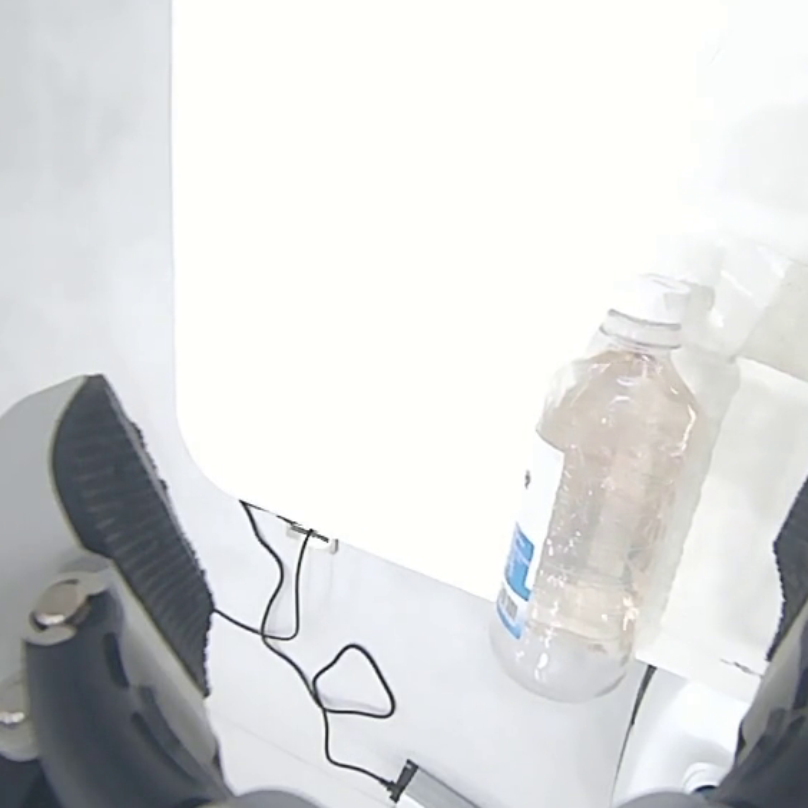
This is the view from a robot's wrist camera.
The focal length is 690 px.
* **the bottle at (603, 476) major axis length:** 18.4 cm
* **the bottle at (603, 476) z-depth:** 27.1 cm
